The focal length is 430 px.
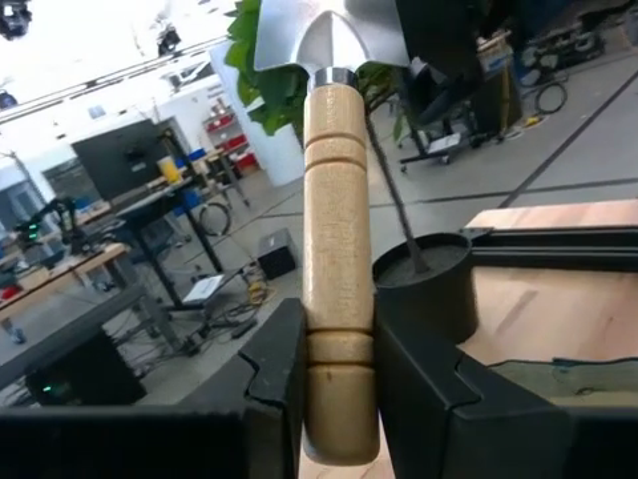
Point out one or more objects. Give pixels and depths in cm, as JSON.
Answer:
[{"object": "black pot", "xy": [424, 266], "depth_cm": 47.2}]

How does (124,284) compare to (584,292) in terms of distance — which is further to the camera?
(124,284)

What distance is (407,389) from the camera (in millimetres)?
74

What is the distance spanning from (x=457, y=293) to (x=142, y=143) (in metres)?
2.867

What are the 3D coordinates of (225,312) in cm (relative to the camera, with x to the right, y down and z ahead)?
(-66.7, 51.5, 302.5)

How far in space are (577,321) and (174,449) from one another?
0.500m

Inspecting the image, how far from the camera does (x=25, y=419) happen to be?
1.32 inches

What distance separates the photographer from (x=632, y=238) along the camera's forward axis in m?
0.498

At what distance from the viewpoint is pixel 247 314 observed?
2.872 meters

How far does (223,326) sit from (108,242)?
0.955m

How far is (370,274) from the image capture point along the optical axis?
0.102m

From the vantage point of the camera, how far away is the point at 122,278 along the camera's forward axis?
109.37 inches

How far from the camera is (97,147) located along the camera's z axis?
269.4 cm

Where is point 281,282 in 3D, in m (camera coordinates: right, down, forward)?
(-0.284, 0.321, 3.183)

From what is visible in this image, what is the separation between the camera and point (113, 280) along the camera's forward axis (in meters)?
2.843

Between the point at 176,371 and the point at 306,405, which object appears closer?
the point at 306,405

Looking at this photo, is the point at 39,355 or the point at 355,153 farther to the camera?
the point at 39,355

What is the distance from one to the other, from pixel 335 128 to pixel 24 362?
270.7cm
